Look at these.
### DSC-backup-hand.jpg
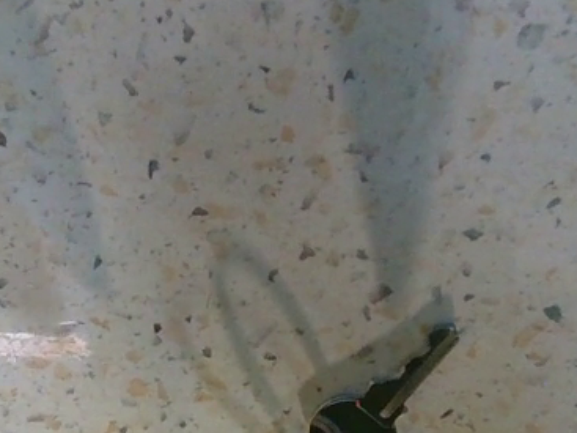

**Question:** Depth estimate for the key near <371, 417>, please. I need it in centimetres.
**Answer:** approx. 9.5 cm

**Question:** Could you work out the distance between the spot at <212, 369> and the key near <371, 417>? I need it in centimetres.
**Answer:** approx. 2.6 cm

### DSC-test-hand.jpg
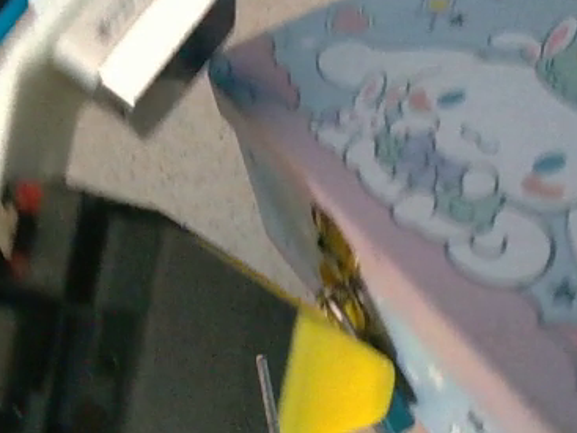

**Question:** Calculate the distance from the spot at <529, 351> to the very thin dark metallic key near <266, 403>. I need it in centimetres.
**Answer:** approx. 5.4 cm

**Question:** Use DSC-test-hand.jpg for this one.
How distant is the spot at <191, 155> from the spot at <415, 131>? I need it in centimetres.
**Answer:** approx. 23.1 cm

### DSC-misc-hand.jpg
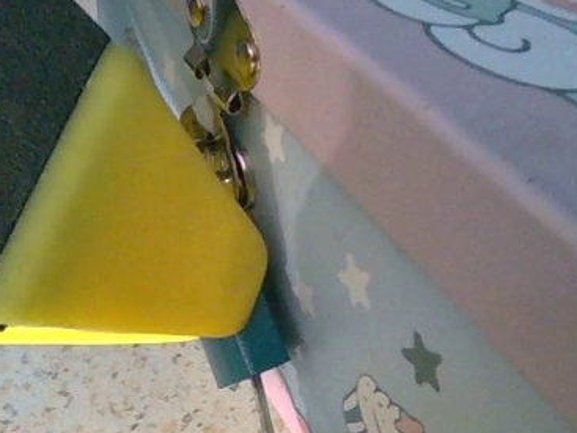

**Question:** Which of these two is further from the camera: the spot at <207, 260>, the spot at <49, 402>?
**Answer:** the spot at <49, 402>

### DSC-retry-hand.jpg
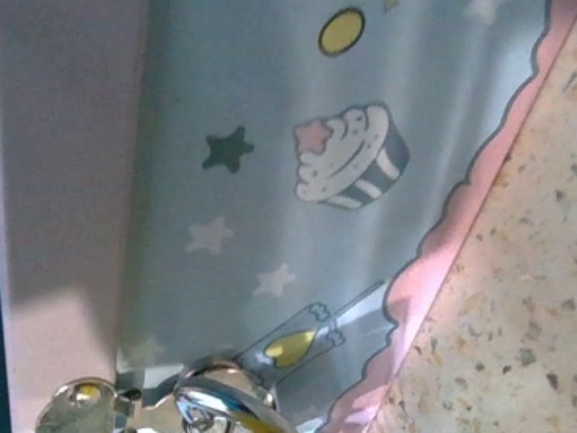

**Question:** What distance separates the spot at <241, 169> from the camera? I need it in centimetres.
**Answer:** approx. 8.1 cm

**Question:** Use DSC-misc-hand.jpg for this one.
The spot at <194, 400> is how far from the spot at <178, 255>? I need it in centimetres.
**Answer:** approx. 12.4 cm

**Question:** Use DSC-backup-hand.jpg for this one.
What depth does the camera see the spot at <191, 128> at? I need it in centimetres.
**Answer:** approx. 8.6 cm

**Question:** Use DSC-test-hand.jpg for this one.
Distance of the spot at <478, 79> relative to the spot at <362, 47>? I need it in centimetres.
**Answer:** approx. 4.0 cm

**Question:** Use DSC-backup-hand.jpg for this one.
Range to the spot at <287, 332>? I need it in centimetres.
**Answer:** approx. 9.3 cm

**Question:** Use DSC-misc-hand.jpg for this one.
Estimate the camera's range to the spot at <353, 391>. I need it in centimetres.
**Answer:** approx. 8.7 cm

